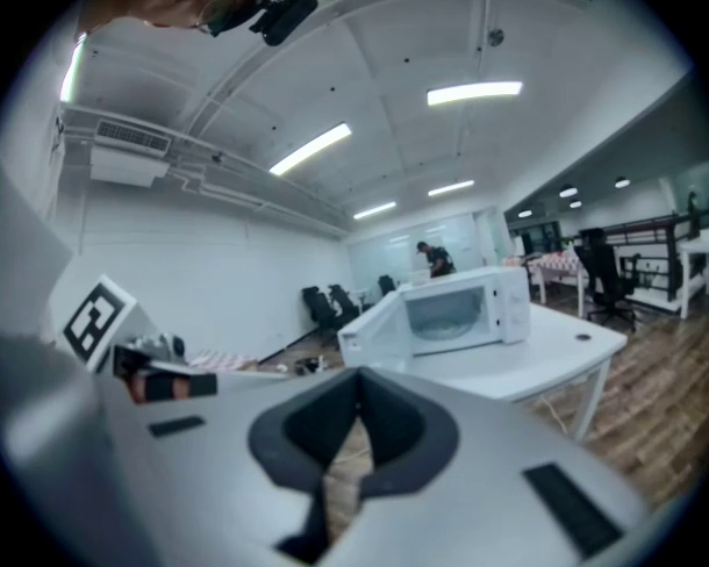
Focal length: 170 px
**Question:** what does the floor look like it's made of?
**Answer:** wood or wood-look planks

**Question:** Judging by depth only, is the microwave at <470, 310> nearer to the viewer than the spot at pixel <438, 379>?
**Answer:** No.

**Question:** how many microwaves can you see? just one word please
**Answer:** one

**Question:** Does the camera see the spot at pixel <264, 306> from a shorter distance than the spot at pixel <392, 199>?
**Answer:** Yes.

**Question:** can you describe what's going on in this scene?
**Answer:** a gripper is pointed toward a white microwave with its door open, sitting on a white table in a bright, white-walled room. someone in dark clothes is further back, and there are black office chairs around. more tables and a railing are off to the right.

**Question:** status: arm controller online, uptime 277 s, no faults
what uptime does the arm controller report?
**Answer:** the arm controller reports an uptime of 277 s.

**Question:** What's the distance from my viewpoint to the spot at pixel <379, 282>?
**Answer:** Approximately 5.43 metres.

